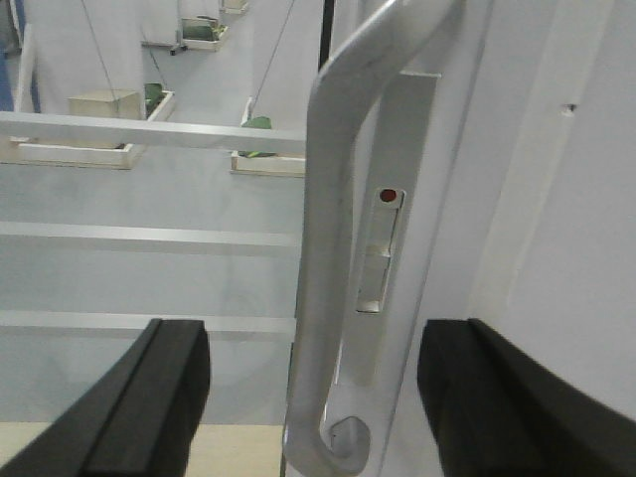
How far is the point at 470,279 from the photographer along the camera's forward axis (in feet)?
0.998

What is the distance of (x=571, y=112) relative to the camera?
0.259 meters

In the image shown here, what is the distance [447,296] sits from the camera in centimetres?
30.8

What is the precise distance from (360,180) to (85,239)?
8.71 inches

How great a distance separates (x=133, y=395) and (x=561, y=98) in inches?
9.88

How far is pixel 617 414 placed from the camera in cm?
7.8

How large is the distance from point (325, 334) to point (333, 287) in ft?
0.091

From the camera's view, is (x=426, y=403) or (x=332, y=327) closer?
(x=426, y=403)

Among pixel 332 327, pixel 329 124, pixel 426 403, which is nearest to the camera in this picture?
pixel 426 403

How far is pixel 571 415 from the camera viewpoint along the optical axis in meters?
0.076

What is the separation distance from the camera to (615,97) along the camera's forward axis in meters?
0.256

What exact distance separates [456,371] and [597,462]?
31 mm

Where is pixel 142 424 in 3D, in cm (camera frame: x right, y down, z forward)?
(-2.7, 3.2, 7.8)

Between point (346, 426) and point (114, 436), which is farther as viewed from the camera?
point (346, 426)

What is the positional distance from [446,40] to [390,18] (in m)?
0.055

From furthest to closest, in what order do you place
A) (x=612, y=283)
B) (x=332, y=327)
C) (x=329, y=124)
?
(x=612, y=283) > (x=332, y=327) > (x=329, y=124)

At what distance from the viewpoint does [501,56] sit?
241 millimetres

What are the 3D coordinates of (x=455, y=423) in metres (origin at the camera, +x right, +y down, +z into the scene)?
(0.025, 0.036, 0.088)

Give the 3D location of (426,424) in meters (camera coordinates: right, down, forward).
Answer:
(0.083, 0.149, 0.360)

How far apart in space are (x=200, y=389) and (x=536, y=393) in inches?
2.61

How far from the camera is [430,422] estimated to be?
108mm

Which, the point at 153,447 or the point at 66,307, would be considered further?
the point at 66,307

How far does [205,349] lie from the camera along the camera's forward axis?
0.363 ft
